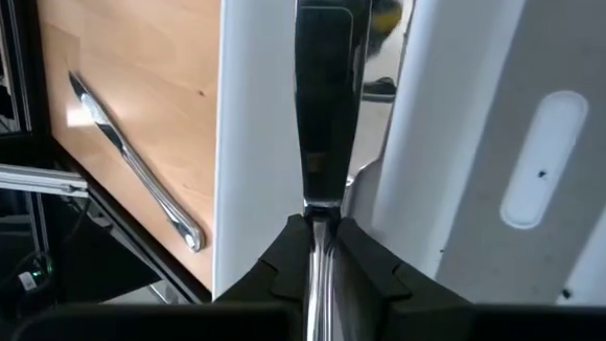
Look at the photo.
Report the depth difference of the spot at pixel (153, 209) with respect to the spot at pixel (276, 133). In metres, please. Return JSON.
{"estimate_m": 0.146}
What's the distance to the spot at pixel (400, 190) from the camera position, in metres? Return JSON.
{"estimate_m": 0.122}
The white wall at (255, 143) is how far from the camera, in metres? Return JSON.
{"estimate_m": 0.130}
Depth reading at the spot at pixel (324, 229), in metres? Return JSON.
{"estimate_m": 0.099}
Is it more than 0.2 m from the camera to the spot at pixel (453, 145)? Return JSON.
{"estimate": false}
